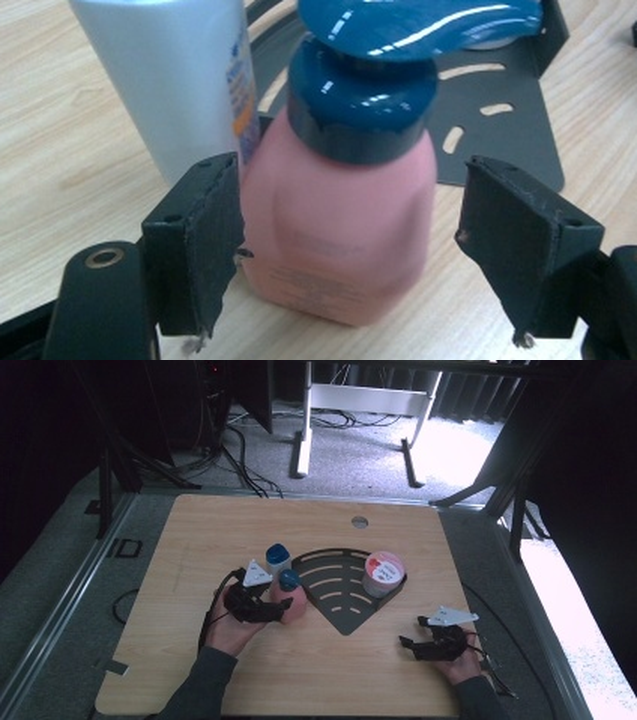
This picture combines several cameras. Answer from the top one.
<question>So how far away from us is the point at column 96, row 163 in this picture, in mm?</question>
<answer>222</answer>
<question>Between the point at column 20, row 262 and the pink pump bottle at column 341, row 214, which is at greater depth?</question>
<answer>point at column 20, row 262</answer>
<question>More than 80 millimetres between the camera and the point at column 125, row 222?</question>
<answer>yes</answer>
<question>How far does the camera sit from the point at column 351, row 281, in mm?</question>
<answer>129</answer>
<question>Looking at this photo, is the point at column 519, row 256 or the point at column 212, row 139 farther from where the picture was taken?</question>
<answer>point at column 212, row 139</answer>
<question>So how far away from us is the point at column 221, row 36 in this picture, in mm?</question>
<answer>87</answer>
